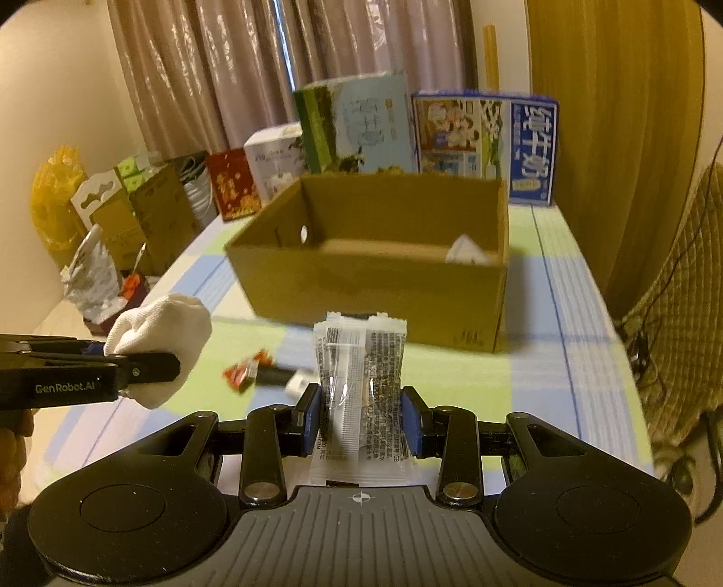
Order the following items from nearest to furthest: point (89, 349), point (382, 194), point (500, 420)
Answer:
point (89, 349), point (500, 420), point (382, 194)

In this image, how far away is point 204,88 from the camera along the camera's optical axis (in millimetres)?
1260

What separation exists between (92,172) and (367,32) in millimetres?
1573

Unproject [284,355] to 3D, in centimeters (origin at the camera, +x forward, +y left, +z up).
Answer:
(42.7, 10.1, -5.6)

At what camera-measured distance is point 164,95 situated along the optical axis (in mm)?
1346

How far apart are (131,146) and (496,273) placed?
2193mm

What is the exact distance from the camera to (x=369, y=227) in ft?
1.827

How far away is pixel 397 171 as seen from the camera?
604mm

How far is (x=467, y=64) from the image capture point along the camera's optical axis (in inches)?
43.18

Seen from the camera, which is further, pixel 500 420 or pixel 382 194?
pixel 382 194

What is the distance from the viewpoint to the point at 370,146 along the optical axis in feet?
1.886

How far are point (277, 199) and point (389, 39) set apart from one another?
113.4 cm

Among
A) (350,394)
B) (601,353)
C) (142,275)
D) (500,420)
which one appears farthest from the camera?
(142,275)

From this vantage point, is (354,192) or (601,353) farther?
(354,192)

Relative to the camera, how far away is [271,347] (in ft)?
1.447

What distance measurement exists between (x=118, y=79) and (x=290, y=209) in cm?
191.3

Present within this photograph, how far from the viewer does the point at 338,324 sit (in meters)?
0.151

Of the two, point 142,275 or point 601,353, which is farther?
point 142,275

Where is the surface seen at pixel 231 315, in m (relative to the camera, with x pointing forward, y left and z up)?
(0.499, 0.204, -0.006)

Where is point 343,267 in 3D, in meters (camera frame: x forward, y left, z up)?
(0.351, 0.019, 0.046)

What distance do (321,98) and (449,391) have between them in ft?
1.716

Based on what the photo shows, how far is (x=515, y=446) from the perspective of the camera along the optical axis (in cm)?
7.4

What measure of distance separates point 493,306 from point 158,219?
4.373ft
